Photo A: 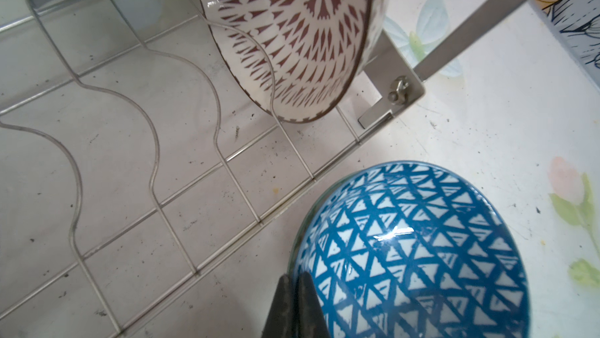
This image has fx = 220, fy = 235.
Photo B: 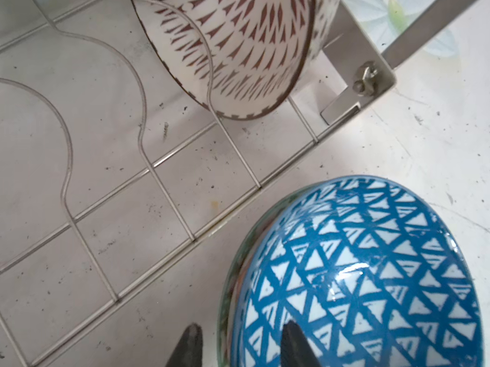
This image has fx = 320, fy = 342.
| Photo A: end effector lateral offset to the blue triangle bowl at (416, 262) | right: 7.7 cm |
